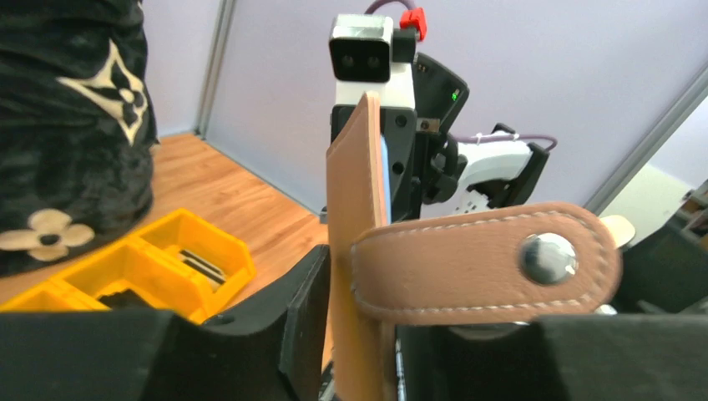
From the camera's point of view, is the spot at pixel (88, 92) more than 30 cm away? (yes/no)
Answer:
Yes
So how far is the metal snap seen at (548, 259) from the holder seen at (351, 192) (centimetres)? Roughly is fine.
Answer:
7
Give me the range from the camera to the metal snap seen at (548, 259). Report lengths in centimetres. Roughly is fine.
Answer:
7
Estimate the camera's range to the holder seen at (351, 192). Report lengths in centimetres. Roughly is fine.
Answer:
13
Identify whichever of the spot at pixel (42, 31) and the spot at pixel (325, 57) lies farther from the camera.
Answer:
spot at pixel (325, 57)
